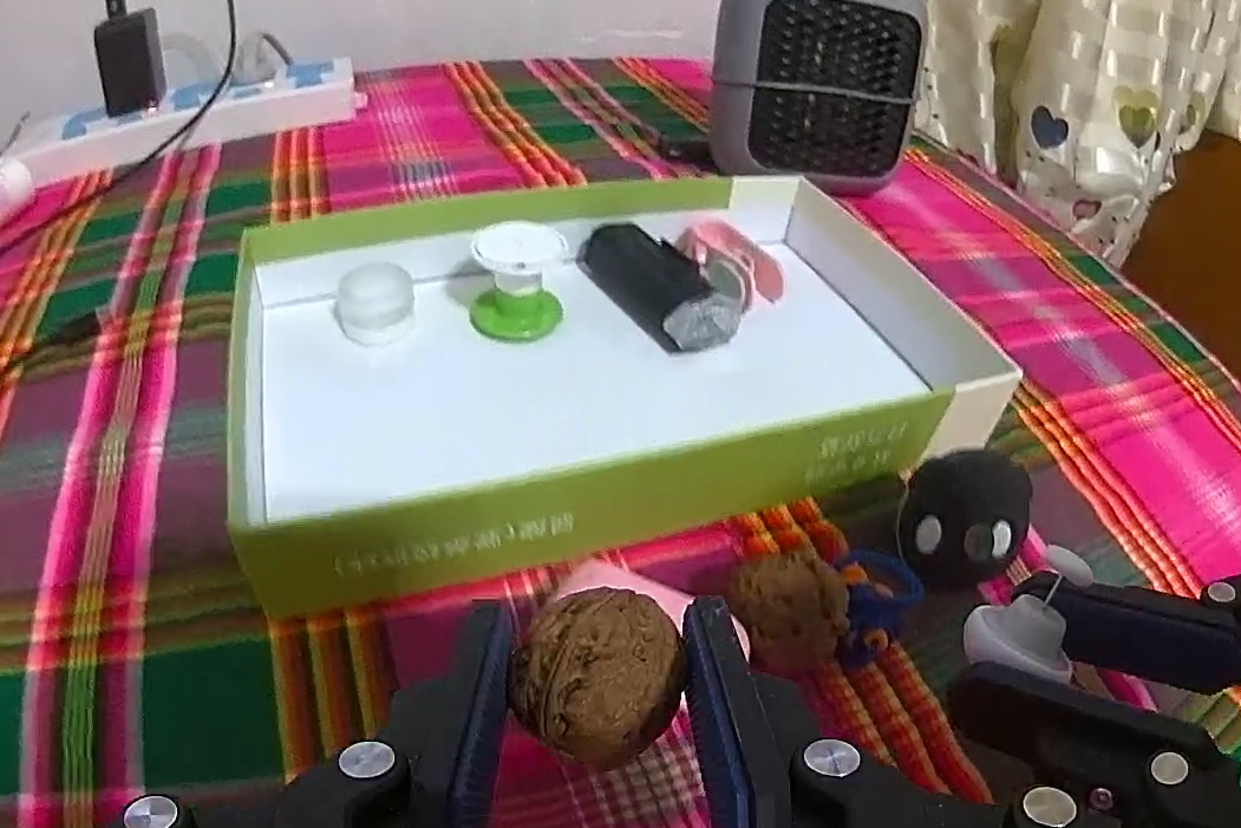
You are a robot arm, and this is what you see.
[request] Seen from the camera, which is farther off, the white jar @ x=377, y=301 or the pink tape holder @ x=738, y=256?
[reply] The pink tape holder.
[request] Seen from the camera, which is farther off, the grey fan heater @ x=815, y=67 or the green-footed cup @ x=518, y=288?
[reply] The grey fan heater.
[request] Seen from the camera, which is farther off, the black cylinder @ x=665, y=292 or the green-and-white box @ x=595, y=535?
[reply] The black cylinder.
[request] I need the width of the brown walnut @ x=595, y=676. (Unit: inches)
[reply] 1.1 inches.
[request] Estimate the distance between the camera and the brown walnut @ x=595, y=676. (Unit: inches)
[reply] 4.1 inches.
